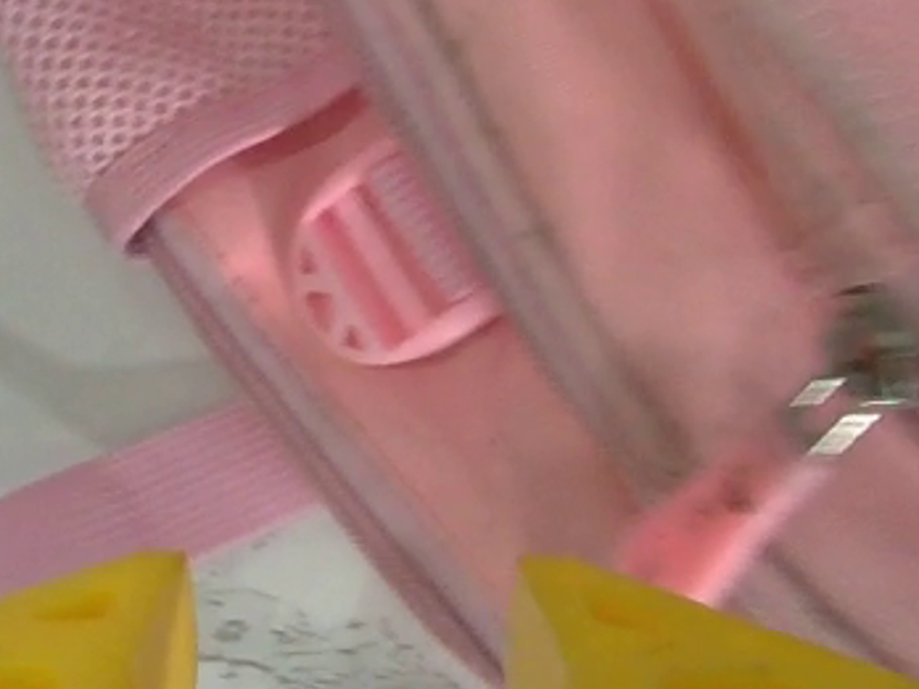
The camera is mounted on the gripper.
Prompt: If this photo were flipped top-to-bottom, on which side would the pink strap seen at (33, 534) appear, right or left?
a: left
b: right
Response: a

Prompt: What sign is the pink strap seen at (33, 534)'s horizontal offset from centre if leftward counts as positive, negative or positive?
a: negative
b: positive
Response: b

